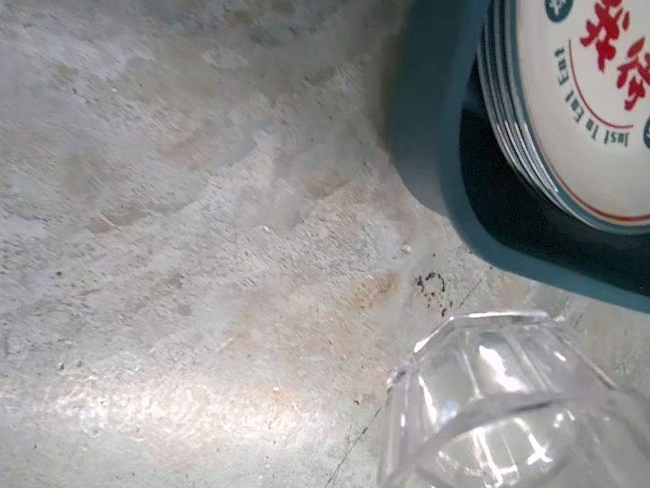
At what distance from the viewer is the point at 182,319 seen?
0.689ft

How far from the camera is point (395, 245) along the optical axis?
24.2 centimetres

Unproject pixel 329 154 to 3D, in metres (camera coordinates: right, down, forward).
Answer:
(0.003, -0.036, 0.218)

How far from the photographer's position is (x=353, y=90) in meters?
0.216

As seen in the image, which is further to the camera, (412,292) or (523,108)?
(412,292)

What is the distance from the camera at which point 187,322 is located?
211 millimetres

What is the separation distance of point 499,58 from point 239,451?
0.676 ft

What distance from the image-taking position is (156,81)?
18.7 cm

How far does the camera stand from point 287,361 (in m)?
0.233

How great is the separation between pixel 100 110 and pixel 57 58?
1.9 centimetres

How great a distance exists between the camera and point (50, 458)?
0.202 metres

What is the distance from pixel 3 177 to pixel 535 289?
271 millimetres

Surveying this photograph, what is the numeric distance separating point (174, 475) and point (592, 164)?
0.820 feet

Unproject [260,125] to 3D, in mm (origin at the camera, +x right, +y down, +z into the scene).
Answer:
(-26, -44, 205)

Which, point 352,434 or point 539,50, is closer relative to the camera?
point 539,50

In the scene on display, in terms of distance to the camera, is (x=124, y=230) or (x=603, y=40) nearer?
(x=124, y=230)

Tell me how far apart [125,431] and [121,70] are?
14.0 cm

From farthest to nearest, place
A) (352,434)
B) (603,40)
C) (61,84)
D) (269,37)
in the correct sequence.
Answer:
(352,434), (603,40), (269,37), (61,84)

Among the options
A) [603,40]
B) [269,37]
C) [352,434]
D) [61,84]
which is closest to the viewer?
[61,84]

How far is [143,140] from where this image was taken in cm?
19.0

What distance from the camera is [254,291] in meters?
0.219

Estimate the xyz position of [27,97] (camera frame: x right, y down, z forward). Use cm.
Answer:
(-10.1, -4.5, 17.5)

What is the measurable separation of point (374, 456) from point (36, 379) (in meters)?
0.175
